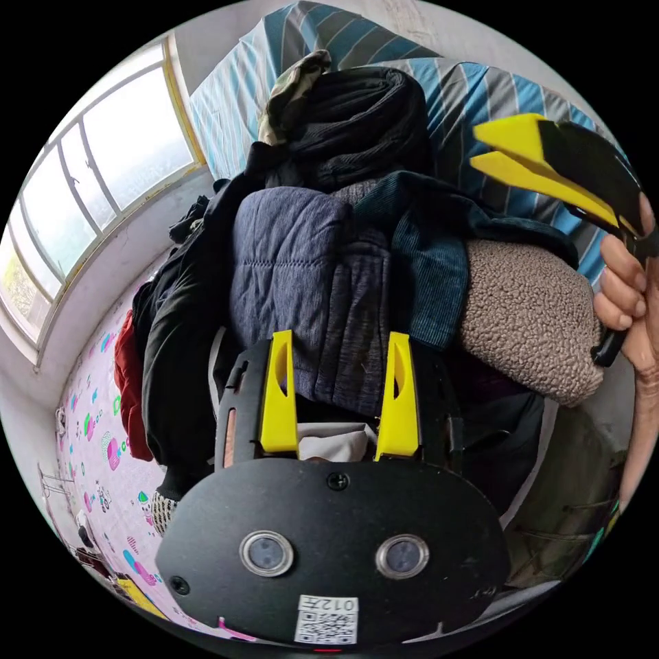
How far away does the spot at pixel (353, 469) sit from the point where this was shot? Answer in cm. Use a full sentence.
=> The distance between the lens and the spot at pixel (353, 469) is 5.0 cm.
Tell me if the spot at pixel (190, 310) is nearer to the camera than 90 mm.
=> No
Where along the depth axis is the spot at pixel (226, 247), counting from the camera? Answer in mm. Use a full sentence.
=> The distance between the lens and the spot at pixel (226, 247) is 236 mm.
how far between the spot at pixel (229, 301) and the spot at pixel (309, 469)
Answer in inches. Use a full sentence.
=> The Euclidean distance from the spot at pixel (229, 301) to the spot at pixel (309, 469) measures 9.3 in.
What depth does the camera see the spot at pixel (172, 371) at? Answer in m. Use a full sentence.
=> From the lens, the spot at pixel (172, 371) is about 0.170 m away.
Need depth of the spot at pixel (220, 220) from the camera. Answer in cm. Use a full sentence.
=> The distance from the camera to the spot at pixel (220, 220) is 22.7 cm.
